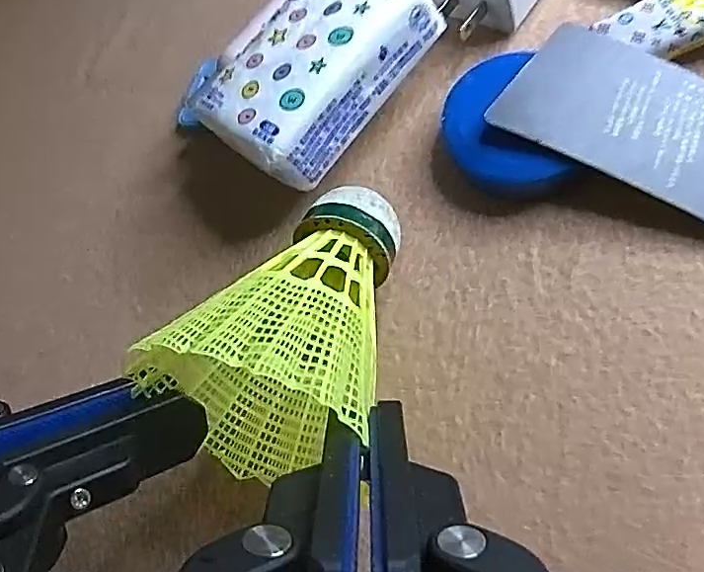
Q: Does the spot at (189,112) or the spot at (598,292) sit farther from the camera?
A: the spot at (189,112)
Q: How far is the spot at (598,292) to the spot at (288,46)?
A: 4.7 inches
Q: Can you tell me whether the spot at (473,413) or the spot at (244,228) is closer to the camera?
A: the spot at (473,413)
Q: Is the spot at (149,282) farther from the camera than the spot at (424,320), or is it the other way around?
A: the spot at (149,282)
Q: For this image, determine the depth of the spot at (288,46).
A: 7.2 inches
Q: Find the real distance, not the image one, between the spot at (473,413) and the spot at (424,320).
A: 1.2 inches
